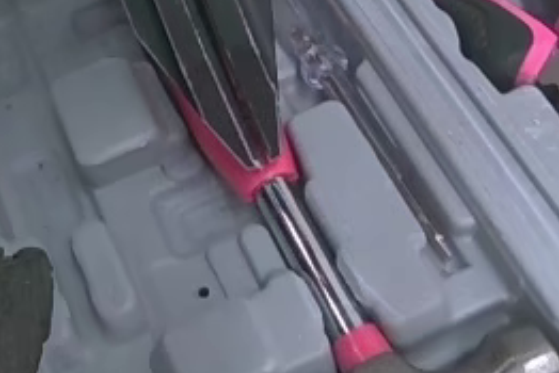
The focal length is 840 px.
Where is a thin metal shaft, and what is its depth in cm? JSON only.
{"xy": [301, 246], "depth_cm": 19.4}
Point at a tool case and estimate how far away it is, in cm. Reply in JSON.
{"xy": [188, 331], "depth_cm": 18.3}
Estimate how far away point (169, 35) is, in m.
0.20
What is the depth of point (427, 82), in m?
0.21
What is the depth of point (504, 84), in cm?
21.6
